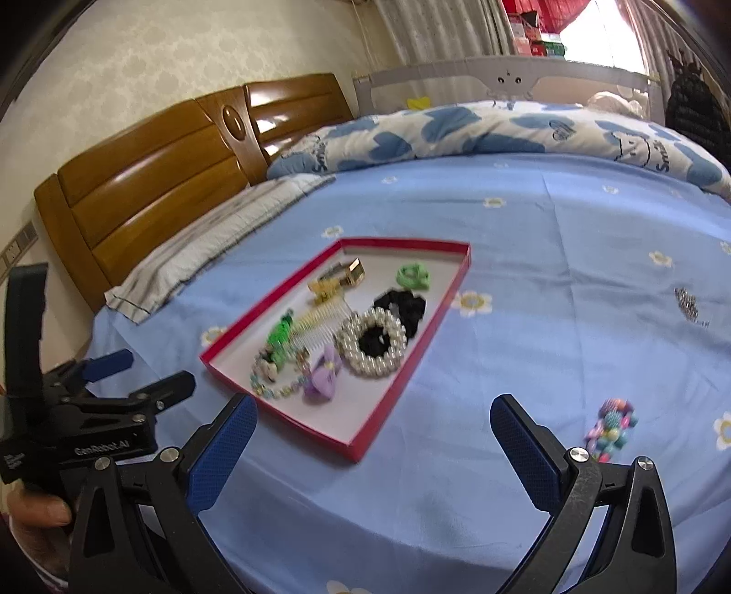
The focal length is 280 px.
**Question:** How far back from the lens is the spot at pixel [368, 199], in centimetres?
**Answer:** About 63.5 cm from the camera.

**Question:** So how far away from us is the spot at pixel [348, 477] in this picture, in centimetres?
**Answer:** Estimated at 16.9 cm.

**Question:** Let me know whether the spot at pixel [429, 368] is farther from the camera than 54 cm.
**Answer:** Nope.

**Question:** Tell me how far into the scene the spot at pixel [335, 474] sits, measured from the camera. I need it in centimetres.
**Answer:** Roughly 17.2 cm from the viewpoint.

